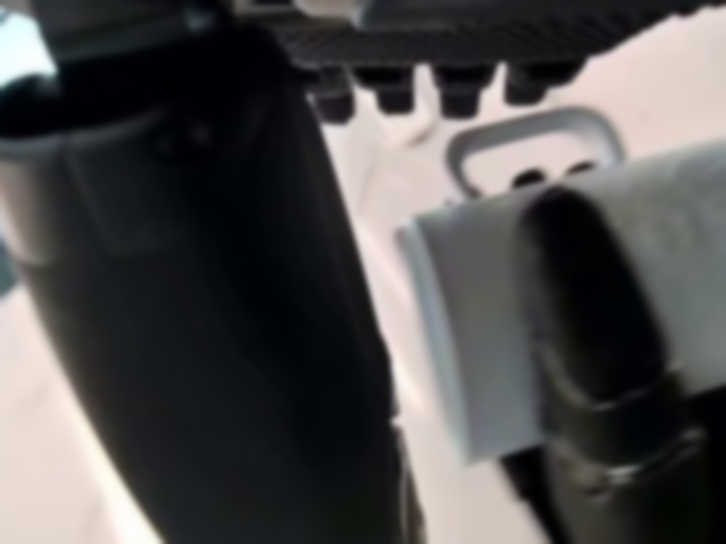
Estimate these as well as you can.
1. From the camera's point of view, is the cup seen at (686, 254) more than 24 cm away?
no
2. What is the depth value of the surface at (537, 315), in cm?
about 12.0 cm
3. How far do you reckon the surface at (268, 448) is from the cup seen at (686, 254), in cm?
about 11.2 cm
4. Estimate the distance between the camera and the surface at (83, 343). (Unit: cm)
about 5.7 cm
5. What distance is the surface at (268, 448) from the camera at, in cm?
about 6.4 cm
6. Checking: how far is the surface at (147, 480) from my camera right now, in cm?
about 6.5 cm
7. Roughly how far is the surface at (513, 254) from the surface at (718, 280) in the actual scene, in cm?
about 5.1 cm
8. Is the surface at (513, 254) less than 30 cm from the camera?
yes
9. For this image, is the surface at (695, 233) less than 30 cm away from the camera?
yes
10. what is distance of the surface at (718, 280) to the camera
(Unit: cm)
about 12.4 cm
